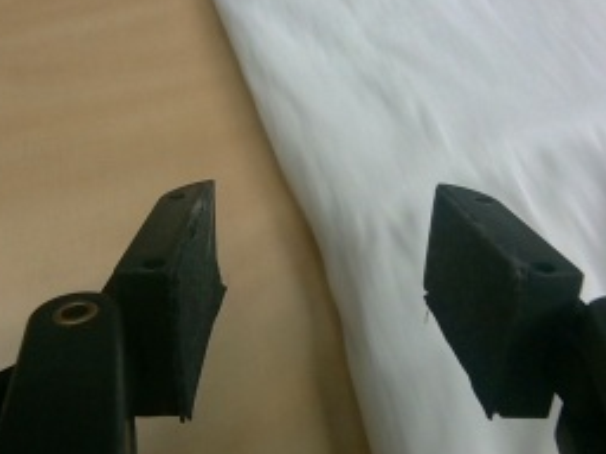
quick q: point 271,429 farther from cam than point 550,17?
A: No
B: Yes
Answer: A
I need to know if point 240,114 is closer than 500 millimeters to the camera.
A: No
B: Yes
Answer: B
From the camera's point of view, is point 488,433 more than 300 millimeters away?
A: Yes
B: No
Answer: B
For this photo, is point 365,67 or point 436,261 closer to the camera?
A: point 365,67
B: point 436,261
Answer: B
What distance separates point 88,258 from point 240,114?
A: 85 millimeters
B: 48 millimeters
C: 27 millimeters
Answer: A
